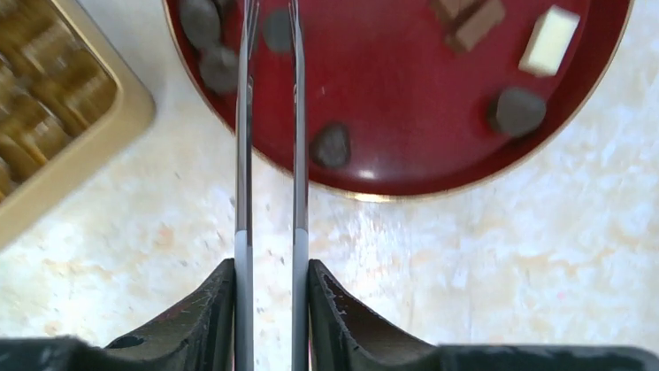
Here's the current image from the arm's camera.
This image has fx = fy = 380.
<question>State whether the red plate located at [407, 92] appears left or right of the gripper.
(a) right
(b) left</question>
<answer>(a)</answer>
<question>need to line the fingers up with the chocolate located at [517, 111], which way, left or right?
(a) right
(b) left</question>
<answer>(a)</answer>
<question>Could you estimate how far the chocolate located at [517, 111] is from the camera?
(a) 9.9in
(b) 5.5in</question>
<answer>(a)</answer>
